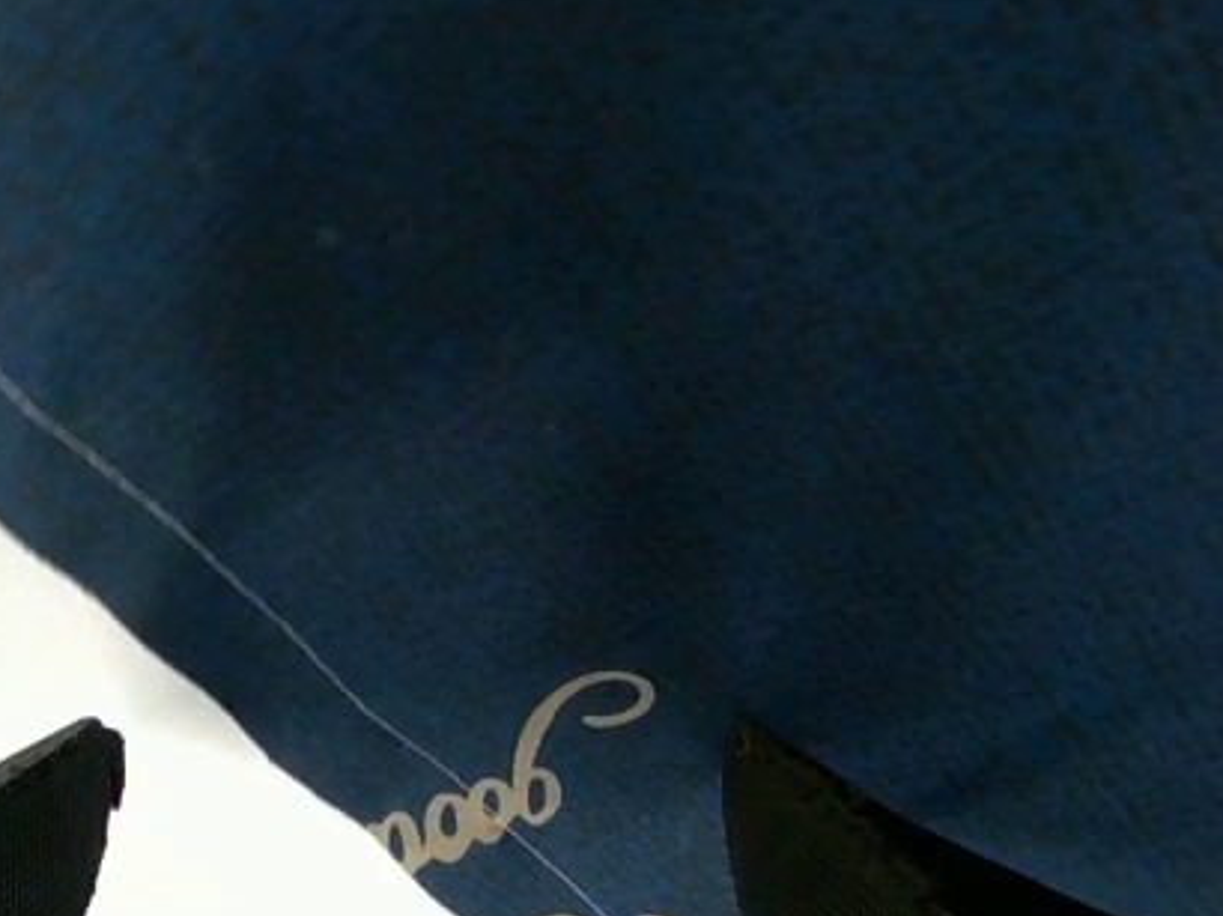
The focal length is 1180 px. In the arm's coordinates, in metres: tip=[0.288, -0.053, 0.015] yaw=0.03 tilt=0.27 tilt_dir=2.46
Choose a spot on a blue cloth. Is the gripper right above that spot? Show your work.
Blue cloth: at (839, 314)
Going straight down, the gripper lands at: (418, 721)
Gap right in the picture ~ 0.041 m
Gap up in the picture ~ 0.062 m
Picture right, in the arm's axes = (cos(yaw), sin(yaw)) = (cos(0.03), sin(0.03)) = (1.000, 0.030)
Picture up, in the arm's axes = (-sin(yaw), cos(yaw)) = (-0.030, 1.000)
Move = gap right * picture right + gap up * picture up = 0.041 * (1.000, 0.030) + 0.062 * (-0.030, 1.000) = (0.039, 0.063) m
Goal = tip + move = (0.288, -0.053) + (0.039, 0.063) = (0.327, 0.010) m
Length of the move = sqrt(0.039**2 + 0.063**2) = 0.074 m
Lined up (within 0.02 m)? 0.074 >= 0.02, so no
